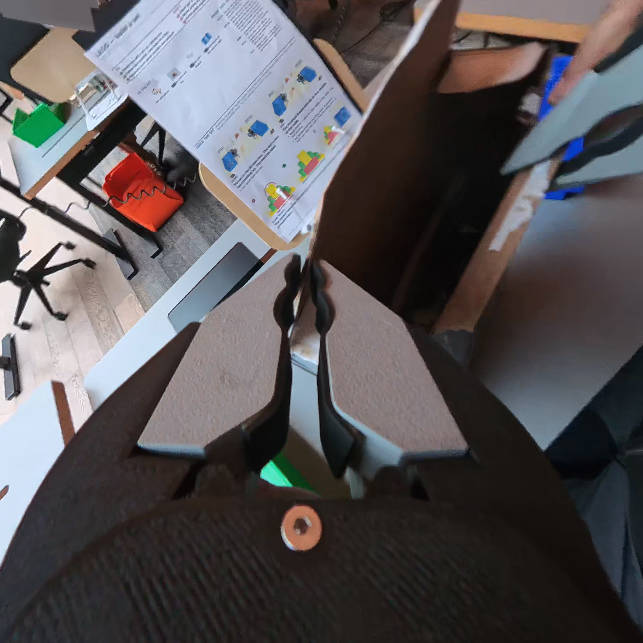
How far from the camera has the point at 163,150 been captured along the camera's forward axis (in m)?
2.228

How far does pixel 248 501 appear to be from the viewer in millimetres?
55

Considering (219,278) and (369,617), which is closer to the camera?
(369,617)

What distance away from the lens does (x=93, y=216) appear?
250.6 centimetres

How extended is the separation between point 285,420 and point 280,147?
61.4 cm

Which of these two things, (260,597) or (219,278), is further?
(219,278)

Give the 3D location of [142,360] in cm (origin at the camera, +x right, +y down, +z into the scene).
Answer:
(-42.3, 8.9, 79.2)

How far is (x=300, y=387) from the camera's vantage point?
0.622 m

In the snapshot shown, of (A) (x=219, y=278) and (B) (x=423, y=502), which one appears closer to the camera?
(B) (x=423, y=502)

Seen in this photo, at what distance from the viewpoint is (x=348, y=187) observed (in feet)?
0.500

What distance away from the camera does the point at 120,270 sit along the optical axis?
6.875 ft

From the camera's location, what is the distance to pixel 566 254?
20.88 inches

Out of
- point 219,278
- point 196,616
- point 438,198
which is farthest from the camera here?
point 219,278

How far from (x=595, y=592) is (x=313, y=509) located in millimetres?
40

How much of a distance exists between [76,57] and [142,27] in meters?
1.164

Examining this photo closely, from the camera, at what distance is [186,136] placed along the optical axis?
0.528 m

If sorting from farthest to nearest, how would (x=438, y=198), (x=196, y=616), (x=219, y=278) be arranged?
1. (x=219, y=278)
2. (x=438, y=198)
3. (x=196, y=616)

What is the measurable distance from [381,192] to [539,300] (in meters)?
0.441

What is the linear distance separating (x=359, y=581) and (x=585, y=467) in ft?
2.370

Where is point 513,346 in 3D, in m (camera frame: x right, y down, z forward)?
(0.280, 0.033, 0.517)

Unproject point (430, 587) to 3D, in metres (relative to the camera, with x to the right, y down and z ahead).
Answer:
(0.014, 0.034, 0.048)

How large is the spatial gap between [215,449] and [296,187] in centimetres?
62.2

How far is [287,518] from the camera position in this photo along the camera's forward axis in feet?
0.178
